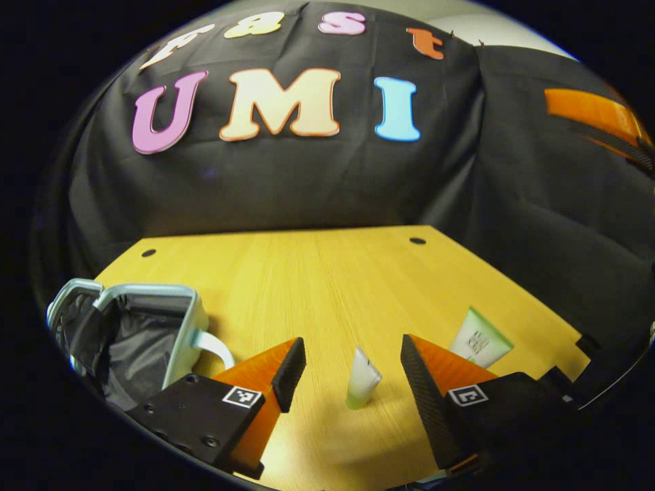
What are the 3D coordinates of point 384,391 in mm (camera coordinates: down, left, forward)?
(191, -60, 192)

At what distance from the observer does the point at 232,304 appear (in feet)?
1.12

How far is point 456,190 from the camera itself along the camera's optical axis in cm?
66.5

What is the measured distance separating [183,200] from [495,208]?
3.356 feet

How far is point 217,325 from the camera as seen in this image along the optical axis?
292mm

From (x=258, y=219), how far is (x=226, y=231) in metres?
0.12

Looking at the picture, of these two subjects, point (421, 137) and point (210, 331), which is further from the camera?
point (421, 137)

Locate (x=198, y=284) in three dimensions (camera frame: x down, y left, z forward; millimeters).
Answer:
(88, 267, 388)

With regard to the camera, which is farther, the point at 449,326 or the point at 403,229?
the point at 403,229

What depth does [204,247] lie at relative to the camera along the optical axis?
55.2 cm

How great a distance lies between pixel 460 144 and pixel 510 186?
0.24m

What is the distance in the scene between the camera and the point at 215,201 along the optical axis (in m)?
0.58

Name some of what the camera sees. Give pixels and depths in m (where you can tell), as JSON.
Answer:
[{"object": "pale small tube", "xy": [361, 379]}, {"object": "yellow-grained table", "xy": [326, 272], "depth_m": 0.445}, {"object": "small pale-rimmed suitcase", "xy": [142, 327]}, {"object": "green tube", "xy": [482, 337]}]

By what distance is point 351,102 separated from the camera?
0.50m

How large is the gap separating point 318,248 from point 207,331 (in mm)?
346

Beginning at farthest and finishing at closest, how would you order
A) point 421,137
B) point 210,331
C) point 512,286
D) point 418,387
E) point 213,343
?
point 421,137
point 512,286
point 210,331
point 213,343
point 418,387

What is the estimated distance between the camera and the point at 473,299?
340 mm

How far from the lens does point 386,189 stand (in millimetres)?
639
